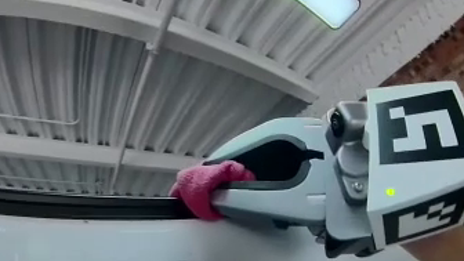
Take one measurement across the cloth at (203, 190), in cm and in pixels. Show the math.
True span ≈ 5.4 cm
Endpoints: (187, 209), (231, 160)
Span in pixels = √((231 - 187)² + (209 - 160)²) = 66 px
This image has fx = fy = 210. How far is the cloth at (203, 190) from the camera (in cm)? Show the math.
Depth = focal length × true span / span in pixels = 210 × 5.4 / 66 = 17.2 cm
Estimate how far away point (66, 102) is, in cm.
154.1
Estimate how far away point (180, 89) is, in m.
1.645
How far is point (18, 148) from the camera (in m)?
1.674
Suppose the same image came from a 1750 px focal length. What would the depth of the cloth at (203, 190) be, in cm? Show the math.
Depth = focal length × true span / span in pixels = 1750 × 5.4 / 66 = 143.2 cm
